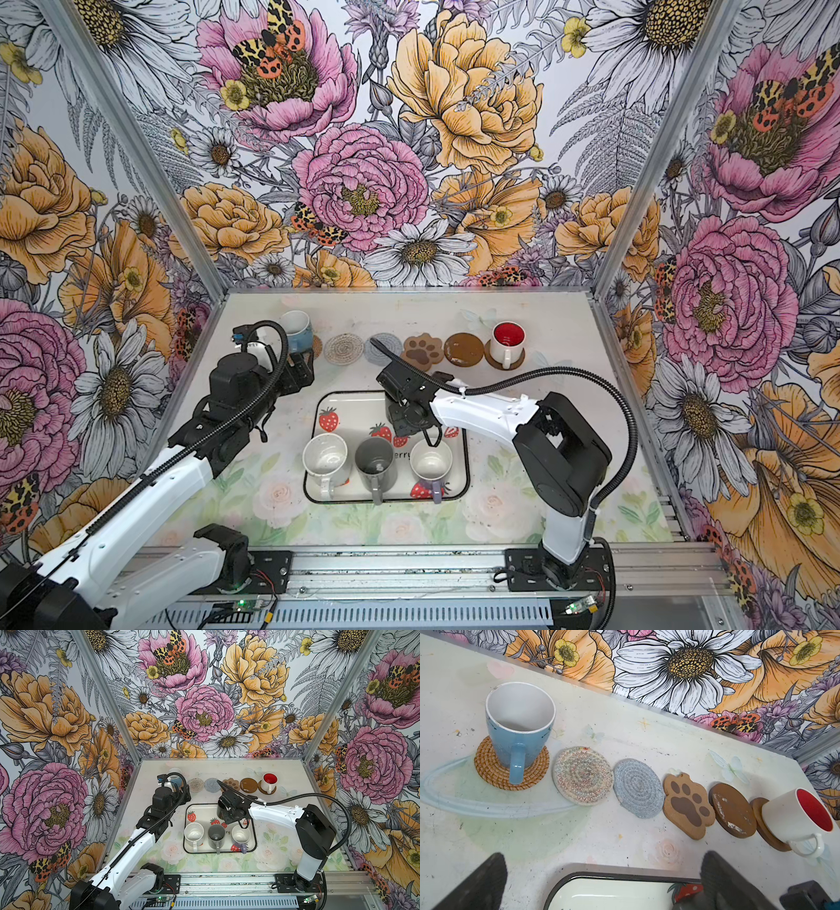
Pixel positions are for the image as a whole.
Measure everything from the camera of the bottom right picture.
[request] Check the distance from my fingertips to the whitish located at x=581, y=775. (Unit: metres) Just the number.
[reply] 0.28
